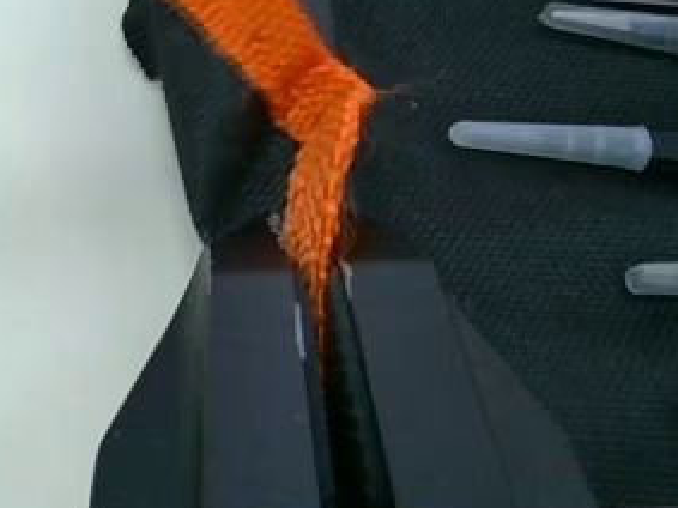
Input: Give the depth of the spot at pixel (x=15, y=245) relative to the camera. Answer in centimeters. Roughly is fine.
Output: 11
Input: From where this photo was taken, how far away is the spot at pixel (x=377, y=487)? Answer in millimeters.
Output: 64
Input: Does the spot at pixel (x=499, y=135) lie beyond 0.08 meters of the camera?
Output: yep
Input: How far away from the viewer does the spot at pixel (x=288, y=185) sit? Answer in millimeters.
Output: 107
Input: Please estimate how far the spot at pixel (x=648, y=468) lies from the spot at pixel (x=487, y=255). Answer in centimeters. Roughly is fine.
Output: 3
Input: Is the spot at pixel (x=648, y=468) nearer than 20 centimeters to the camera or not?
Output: yep
